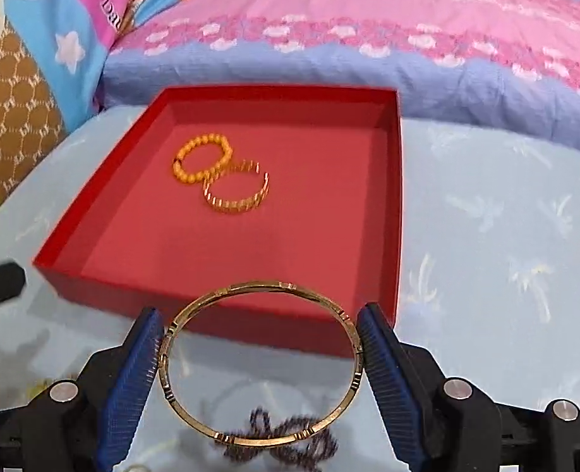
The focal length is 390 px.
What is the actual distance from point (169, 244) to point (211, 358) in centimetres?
10.5

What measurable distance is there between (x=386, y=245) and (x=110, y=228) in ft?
0.746

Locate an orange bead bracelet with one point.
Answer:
(201, 166)

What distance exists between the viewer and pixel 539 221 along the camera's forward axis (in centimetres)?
27.6

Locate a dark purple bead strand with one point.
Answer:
(297,443)

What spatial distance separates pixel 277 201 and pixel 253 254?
0.182 ft

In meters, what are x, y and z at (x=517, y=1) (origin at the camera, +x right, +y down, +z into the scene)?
(0.465, -0.452, 0.578)

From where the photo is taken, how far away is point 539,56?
1.350 ft

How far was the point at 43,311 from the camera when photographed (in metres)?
0.262

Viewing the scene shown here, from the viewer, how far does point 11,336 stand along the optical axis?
248 millimetres

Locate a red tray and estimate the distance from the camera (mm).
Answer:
[108,228], 313 mm

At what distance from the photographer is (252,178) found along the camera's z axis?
0.340 m

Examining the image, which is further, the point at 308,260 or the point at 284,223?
the point at 284,223

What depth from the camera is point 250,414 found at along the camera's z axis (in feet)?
0.684

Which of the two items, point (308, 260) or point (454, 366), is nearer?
point (454, 366)

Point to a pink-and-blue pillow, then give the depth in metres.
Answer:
(417, 45), 0.431 metres

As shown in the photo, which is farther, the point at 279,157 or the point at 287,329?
the point at 279,157

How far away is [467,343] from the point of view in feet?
0.729

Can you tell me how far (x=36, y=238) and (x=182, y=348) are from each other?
0.199m

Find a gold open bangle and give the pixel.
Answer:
(237, 193)

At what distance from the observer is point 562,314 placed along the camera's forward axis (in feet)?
0.726

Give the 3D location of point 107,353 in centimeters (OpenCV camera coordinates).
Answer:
(-4.5, 3.0, 8.8)
